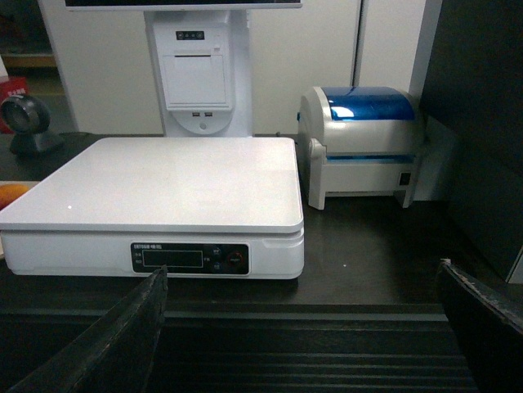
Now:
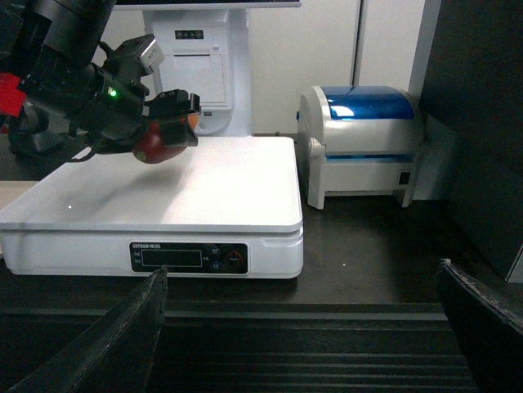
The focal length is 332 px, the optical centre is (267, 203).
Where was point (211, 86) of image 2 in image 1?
[211, 87]
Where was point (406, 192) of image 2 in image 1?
[407, 193]
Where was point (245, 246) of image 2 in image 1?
[246, 246]
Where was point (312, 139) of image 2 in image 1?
[313, 140]
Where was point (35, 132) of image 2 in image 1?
[36, 132]
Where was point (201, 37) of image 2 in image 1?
[202, 38]
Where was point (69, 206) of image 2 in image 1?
[70, 206]
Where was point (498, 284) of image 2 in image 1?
[498, 285]
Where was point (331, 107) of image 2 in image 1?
[332, 108]
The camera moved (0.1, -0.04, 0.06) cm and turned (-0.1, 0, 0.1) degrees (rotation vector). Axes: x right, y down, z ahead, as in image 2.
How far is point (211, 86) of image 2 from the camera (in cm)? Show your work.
Same point in image 1: (211, 87)
Lens distortion: small
With the camera's turn undone = (211, 87) rotated by (0.1, 0, -0.1) degrees = (211, 86)
Parallax in x = 211 - 211 = 0 px, too small to triangulate
Depth ≈ 59.2 cm
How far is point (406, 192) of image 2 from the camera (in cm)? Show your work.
Same point in image 1: (407, 193)
Lens distortion: small
With the camera's turn undone = (407, 193) rotated by (0.1, 0, -0.1) degrees = (407, 192)
Parallax in x = 407 - 406 = 1 px, too small to triangulate
Depth ≈ 53.0 cm
